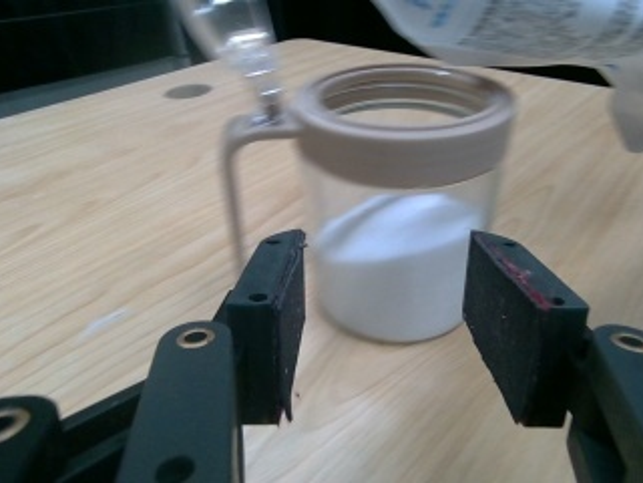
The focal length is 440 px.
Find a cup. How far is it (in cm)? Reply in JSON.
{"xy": [398, 127], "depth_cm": 13.0}
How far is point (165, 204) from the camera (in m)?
0.282
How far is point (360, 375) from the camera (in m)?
0.172
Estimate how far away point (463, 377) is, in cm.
17.0
